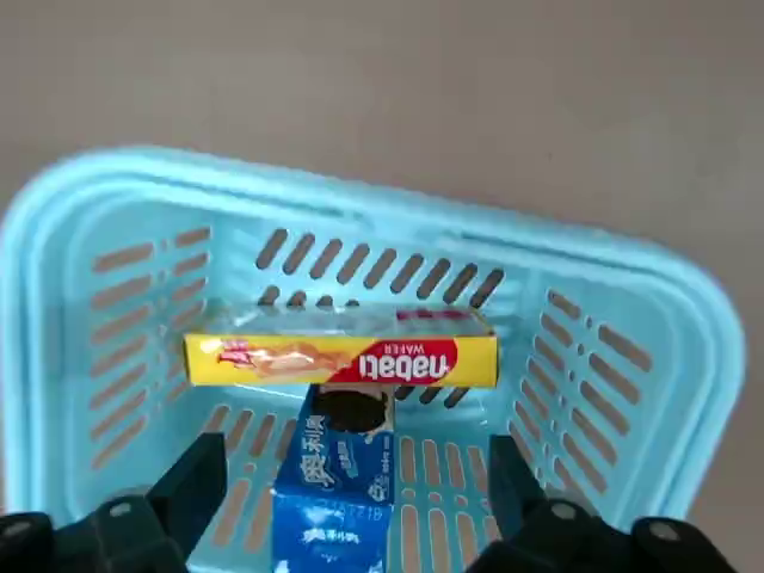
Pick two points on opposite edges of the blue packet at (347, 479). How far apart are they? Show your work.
Physical span ≈ 6.1 cm
Edge pixels: (276, 479), (394, 479)
Span in the image = 394 - 276 = 118 px
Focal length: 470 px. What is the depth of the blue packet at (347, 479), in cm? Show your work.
Depth = focal length · physical span / span in the image = 470 · 6.1 / 118 = 24.3 cm
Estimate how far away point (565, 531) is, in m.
0.09
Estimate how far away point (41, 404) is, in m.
0.21
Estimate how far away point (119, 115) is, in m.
0.34
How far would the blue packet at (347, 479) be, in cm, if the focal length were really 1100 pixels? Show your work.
Depth = focal length · physical span / span in the image = 1100 · 6.1 / 118 = 56.9 cm
